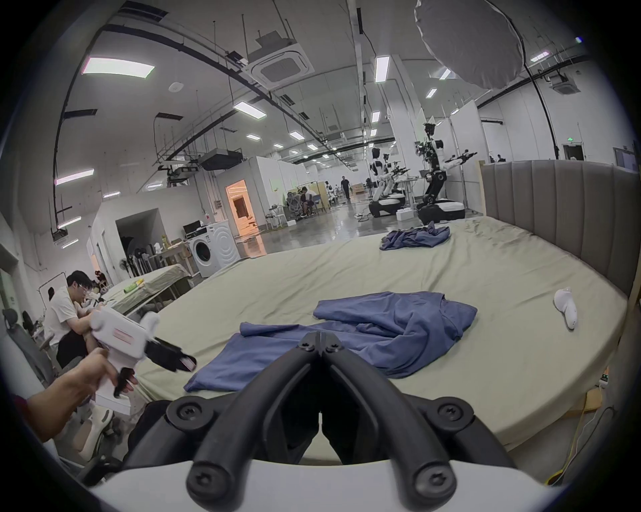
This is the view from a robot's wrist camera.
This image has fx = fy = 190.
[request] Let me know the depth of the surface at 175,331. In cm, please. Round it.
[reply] approximately 56 centimeters
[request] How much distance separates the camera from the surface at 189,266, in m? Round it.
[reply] approximately 3.01 meters
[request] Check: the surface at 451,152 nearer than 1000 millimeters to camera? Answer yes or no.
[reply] no
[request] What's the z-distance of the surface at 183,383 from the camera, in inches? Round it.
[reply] approximately 13 inches
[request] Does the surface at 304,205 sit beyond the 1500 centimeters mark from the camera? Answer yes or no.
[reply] no
